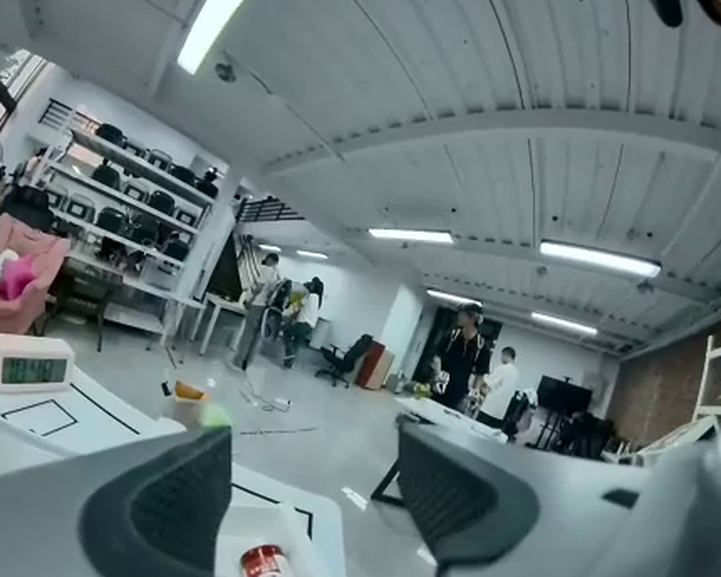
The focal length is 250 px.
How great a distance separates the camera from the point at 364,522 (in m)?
1.187

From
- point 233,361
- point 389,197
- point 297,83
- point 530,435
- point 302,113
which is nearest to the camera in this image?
point 297,83

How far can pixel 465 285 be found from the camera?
17.079 ft

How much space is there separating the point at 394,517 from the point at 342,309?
13.861 feet

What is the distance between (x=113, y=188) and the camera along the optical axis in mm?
1815

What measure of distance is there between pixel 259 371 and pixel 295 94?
324.2 centimetres

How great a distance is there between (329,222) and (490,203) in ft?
9.148

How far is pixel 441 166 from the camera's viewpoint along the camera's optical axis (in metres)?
2.454

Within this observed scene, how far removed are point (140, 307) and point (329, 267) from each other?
3.968 metres

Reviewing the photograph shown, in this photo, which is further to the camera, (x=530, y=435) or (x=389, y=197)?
(x=530, y=435)

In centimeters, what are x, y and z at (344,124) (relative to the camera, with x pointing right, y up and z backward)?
(-11.5, 164.2, -231.0)

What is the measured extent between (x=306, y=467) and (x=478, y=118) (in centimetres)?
286.1

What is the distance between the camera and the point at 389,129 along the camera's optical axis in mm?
2159

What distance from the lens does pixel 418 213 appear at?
3.524 m

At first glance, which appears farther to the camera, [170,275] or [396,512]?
[170,275]

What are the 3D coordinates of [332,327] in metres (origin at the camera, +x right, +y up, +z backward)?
(-0.586, -0.850, -5.353)

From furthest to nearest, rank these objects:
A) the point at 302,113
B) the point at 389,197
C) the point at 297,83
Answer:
the point at 389,197 → the point at 302,113 → the point at 297,83

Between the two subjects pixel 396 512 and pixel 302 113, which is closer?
pixel 396 512

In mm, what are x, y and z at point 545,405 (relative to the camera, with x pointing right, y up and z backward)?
(4152, -2447, -4725)

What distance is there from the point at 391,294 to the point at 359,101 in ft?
11.525

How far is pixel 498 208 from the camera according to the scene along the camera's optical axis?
2.695 metres

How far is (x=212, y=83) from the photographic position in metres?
1.954

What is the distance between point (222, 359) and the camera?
9.313 feet
